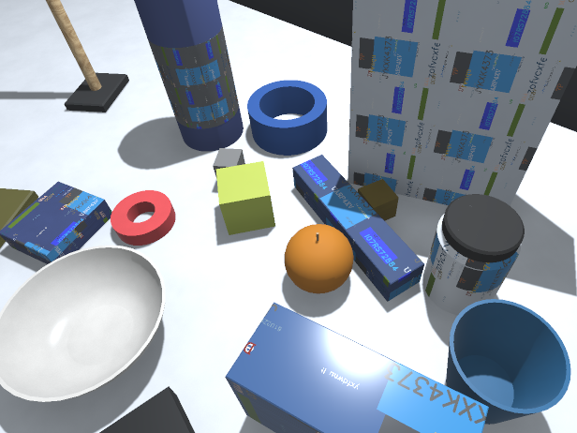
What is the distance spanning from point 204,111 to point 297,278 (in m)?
0.26

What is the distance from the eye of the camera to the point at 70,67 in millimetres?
765

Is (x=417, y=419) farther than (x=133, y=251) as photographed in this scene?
No

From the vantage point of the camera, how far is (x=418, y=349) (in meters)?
0.40

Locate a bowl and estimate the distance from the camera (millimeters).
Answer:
(77, 323), 442 millimeters

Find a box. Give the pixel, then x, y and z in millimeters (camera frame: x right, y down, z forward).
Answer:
(56, 223), at (-257, 7, 495)

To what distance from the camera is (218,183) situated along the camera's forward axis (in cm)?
47.8

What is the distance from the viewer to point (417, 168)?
474mm

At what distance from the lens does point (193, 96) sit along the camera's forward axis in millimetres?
526

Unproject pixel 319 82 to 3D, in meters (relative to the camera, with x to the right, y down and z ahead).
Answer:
(0.052, -0.221, 0.684)

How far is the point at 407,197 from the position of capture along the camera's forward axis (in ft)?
1.69

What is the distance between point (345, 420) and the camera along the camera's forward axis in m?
0.28

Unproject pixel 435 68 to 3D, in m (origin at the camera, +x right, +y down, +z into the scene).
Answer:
(0.135, -0.136, 0.376)

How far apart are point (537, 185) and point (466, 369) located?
0.27 meters

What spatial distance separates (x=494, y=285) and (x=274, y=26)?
0.66m

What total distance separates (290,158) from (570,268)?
35.5 centimetres

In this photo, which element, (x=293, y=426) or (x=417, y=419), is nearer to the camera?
(x=417, y=419)

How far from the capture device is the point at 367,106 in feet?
1.43
